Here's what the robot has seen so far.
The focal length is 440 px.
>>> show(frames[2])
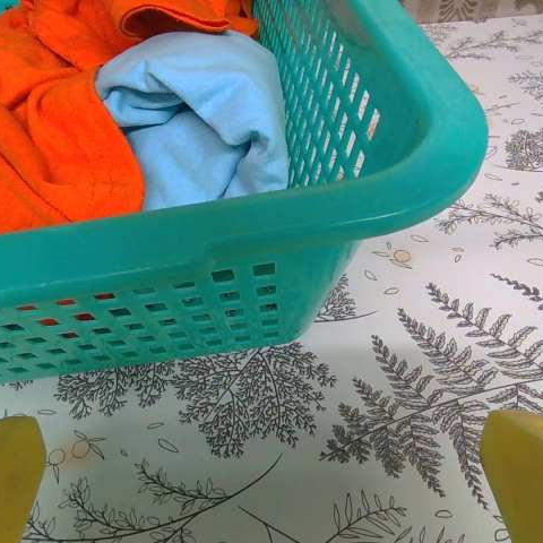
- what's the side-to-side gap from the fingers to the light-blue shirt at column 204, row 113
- left by 2.2 centimetres
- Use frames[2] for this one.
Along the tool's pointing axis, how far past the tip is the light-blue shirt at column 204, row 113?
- 11.8 centimetres
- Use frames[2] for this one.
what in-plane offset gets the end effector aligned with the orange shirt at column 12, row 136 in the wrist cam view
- left by 10.8 centimetres, up by 4.2 centimetres
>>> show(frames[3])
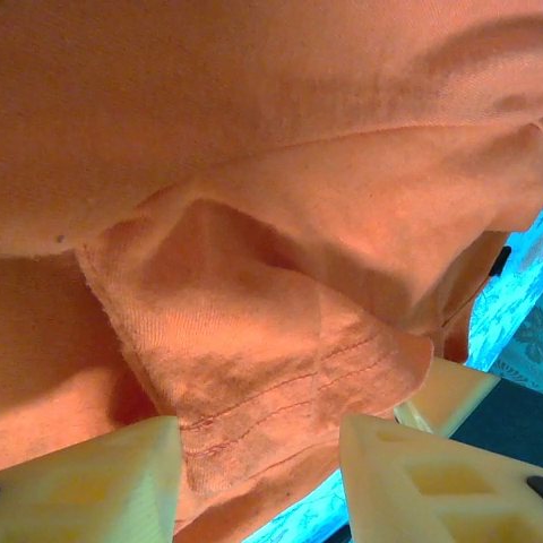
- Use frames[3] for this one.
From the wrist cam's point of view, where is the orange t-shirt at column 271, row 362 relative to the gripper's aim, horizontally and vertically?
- right by 0.3 centimetres, up by 0.2 centimetres
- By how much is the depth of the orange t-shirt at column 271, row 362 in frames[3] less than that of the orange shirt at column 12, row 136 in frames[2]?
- 7.9 centimetres
